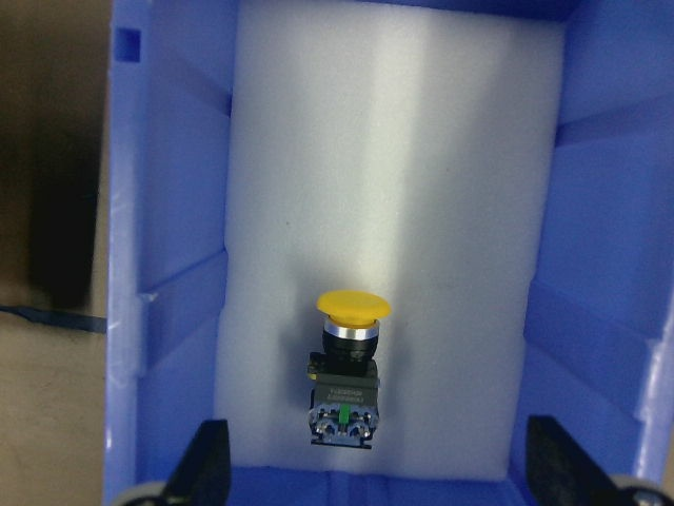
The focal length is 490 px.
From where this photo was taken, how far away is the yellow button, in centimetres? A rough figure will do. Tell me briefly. I'd say 25 cm.
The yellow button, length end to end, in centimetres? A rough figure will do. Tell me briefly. 4 cm, roughly.
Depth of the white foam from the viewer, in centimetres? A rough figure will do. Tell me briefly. It's 26 cm away.
